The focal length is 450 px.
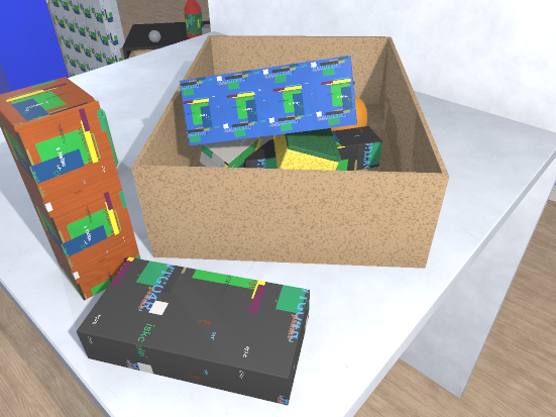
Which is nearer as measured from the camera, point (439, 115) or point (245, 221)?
point (245, 221)

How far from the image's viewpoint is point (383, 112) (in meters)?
0.748

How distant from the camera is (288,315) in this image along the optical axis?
395 mm

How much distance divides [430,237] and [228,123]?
0.813 ft

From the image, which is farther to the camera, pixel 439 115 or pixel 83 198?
pixel 439 115

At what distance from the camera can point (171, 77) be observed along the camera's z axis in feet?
3.003

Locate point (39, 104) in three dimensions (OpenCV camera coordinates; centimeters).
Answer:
(-19.5, -8.5, 36.7)

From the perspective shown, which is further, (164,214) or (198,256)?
(198,256)

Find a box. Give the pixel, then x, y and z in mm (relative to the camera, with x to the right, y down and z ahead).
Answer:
(200,328), at (-66, 101, 385)

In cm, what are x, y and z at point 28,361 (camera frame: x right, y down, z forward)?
(-69.7, 42.9, 127.1)

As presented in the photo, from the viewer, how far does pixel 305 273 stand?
0.489 meters

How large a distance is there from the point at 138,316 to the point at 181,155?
0.254m

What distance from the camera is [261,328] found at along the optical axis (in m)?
0.384

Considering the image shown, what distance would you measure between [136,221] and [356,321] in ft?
0.958

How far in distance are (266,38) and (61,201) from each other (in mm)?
474

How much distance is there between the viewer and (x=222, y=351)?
0.367 m

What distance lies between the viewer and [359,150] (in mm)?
617

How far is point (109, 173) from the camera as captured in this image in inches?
16.18
